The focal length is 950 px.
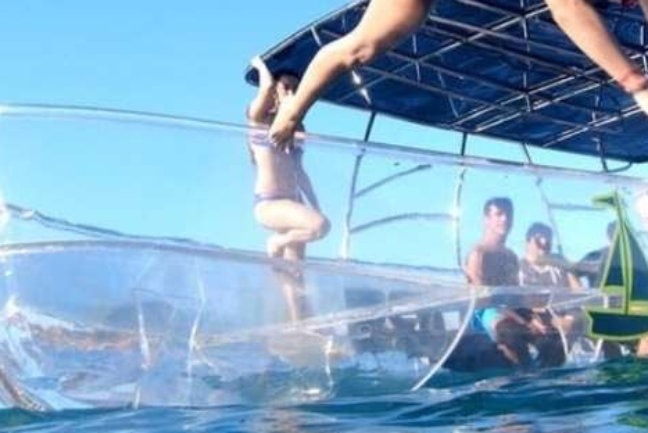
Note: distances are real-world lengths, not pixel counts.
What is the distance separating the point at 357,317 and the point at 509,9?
4464 millimetres

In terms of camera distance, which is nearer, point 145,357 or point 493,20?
point 145,357

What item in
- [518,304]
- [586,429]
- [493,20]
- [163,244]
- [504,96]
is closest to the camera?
[586,429]

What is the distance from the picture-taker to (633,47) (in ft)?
28.0

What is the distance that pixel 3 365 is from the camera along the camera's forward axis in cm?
351

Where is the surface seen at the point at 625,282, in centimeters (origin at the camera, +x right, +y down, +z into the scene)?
(141, 31, 444)

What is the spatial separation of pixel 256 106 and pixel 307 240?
0.81 m

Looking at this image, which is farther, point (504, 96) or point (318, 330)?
point (504, 96)

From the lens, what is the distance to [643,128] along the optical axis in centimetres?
1024

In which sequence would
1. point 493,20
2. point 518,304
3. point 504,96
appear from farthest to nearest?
point 504,96
point 493,20
point 518,304

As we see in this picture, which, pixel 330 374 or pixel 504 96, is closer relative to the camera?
pixel 330 374

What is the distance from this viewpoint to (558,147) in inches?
415

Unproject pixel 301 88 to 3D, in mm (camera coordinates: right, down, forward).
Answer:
(-89, -513, 3752)

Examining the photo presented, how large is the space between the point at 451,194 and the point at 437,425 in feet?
4.97

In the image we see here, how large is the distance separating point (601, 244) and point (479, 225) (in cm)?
65

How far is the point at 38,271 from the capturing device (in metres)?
3.40

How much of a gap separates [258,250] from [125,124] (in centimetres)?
70

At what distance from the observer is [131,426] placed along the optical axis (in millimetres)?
3198

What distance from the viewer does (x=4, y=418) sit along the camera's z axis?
3.65 meters

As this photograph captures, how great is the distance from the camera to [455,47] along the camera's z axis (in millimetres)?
8125

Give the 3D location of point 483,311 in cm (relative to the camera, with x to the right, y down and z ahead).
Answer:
(69, 41, 414)

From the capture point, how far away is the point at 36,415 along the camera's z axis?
3.61 meters

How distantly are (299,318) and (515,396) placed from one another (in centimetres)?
88
